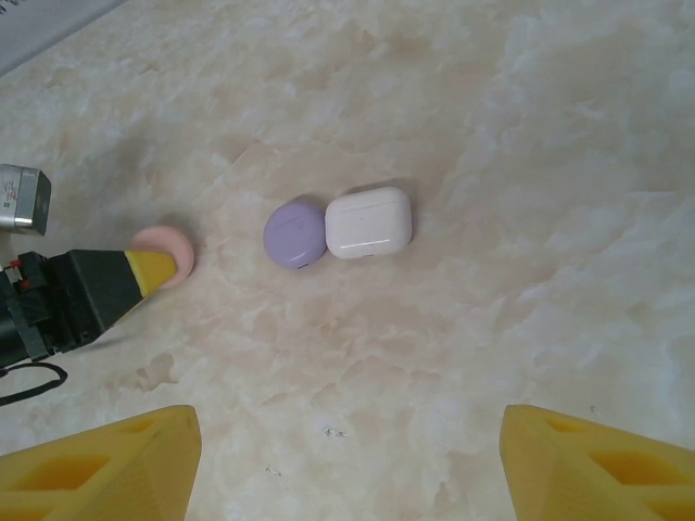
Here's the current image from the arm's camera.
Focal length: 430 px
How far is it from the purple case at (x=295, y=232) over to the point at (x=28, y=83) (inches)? 18.7
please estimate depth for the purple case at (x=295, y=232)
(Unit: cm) 29.8
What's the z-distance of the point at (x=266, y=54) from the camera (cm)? 37.9
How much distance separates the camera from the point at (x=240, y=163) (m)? 0.361
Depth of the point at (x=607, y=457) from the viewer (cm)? 7.0
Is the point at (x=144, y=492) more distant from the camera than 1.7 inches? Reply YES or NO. YES
